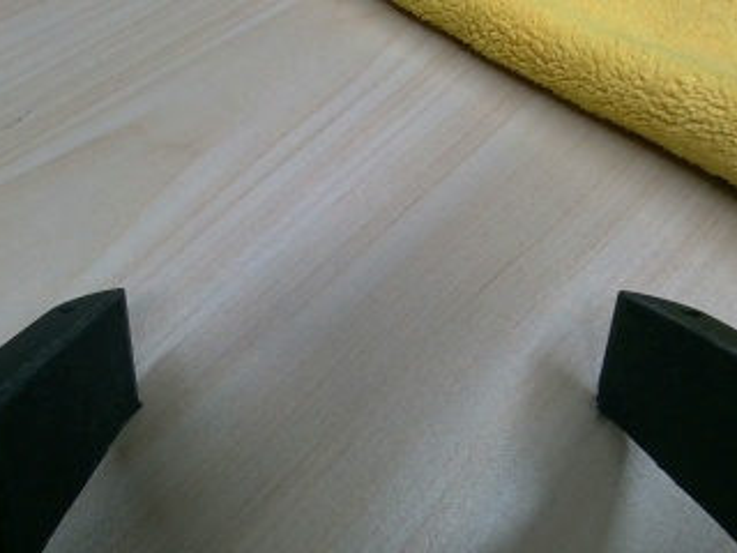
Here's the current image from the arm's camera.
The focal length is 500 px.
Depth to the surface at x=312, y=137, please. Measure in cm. approx. 13 cm
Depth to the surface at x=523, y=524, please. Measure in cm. approx. 9 cm
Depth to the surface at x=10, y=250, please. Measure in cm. approx. 11 cm
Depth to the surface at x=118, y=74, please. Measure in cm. approx. 13 cm
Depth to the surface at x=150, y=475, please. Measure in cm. approx. 9 cm
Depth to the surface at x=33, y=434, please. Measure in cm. approx. 6 cm
